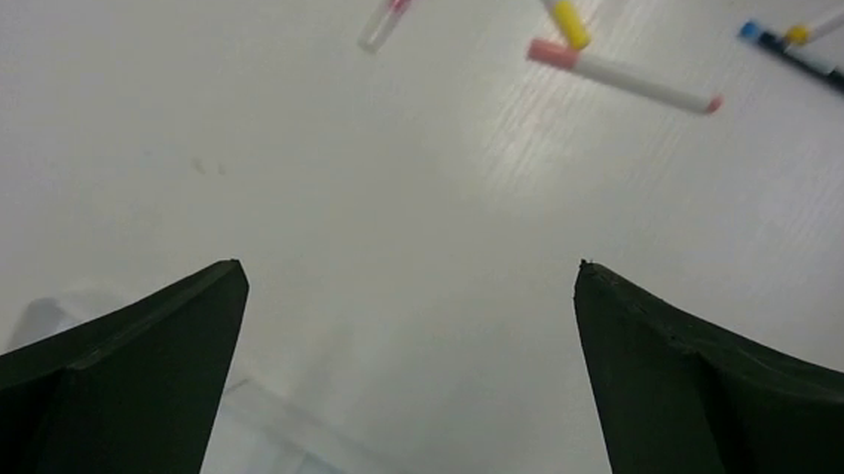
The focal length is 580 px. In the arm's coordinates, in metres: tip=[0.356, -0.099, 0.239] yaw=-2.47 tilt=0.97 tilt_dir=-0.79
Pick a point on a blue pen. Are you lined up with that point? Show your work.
Blue pen: at (773, 43)
Going straight down, the gripper lands at: (475, 265)
Offset right in the image: about 0.187 m
Offset up in the image: about 0.135 m
Image right, in the arm's axes = (cos(yaw), sin(yaw)) = (cos(-2.47), sin(-2.47)) = (-0.783, -0.622)
Image up, in the arm's axes = (-sin(yaw), cos(yaw)) = (0.622, -0.783)
Move = offset right * image right + offset up * image up = 0.187 * (-0.783, -0.622) + 0.135 * (0.622, -0.783) = (-0.062, -0.222) m
Goal = tip + move = (0.356, -0.099) + (-0.062, -0.222) = (0.294, -0.321) m
Length of the move = sqrt((-0.062)^2 + (-0.222)^2) = 0.230 m
Lined up (within 0.02 m)? 0.230 >= 0.02, so no
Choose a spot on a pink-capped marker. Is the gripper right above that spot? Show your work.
Pink-capped marker: at (589, 66)
Going straight down, the gripper lands at: (475, 265)
Offset right in the image: about 0.075 m
Offset up in the image: about 0.126 m
Image right, in the arm's axes = (cos(yaw), sin(yaw)) = (cos(-2.47), sin(-2.47)) = (-0.783, -0.622)
Image up, in the arm's axes = (-sin(yaw), cos(yaw)) = (0.622, -0.783)
Move = offset right * image right + offset up * image up = 0.075 * (-0.783, -0.622) + 0.126 * (0.622, -0.783) = (0.020, -0.145) m
Goal = tip + move = (0.356, -0.099) + (0.020, -0.145) = (0.376, -0.244) m
Length of the move = sqrt(0.020^2 + (-0.145)^2) = 0.146 m
Lined up (within 0.02 m)? 0.146 >= 0.02, so no
